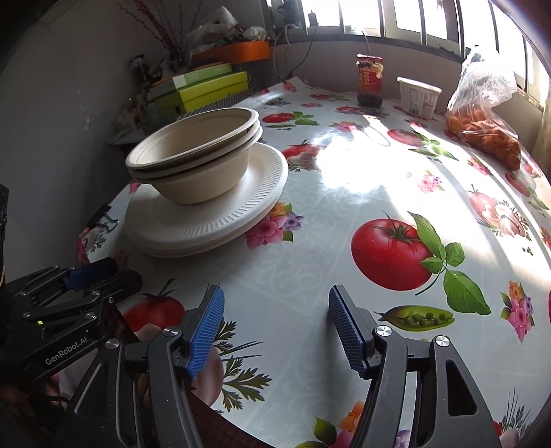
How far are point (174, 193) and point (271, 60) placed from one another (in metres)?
0.767

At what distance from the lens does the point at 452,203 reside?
16.2 cm

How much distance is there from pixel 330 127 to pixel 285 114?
126 mm

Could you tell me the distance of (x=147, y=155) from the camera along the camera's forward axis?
0.178 m

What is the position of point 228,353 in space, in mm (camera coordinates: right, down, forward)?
(-27, 70, 108)

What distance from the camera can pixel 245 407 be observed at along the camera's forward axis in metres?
0.084

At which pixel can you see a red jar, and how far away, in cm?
[370, 81], 36.1 cm

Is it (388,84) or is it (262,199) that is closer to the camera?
(262,199)

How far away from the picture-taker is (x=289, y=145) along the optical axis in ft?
0.908

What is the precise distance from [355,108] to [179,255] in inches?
18.40

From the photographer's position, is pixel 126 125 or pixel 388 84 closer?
pixel 388 84

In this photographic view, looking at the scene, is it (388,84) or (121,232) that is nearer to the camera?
(121,232)

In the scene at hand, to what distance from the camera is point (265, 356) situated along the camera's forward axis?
105 millimetres

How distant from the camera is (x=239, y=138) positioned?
14.2cm

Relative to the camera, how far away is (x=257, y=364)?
4.02 inches

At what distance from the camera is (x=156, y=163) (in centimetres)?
12.4

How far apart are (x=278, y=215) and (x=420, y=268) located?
0.405 ft

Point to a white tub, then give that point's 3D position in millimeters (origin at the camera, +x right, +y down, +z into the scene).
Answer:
(418, 95), at (329, -318, 321)

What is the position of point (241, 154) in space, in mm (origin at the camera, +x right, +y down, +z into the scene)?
(-26, -62, 153)
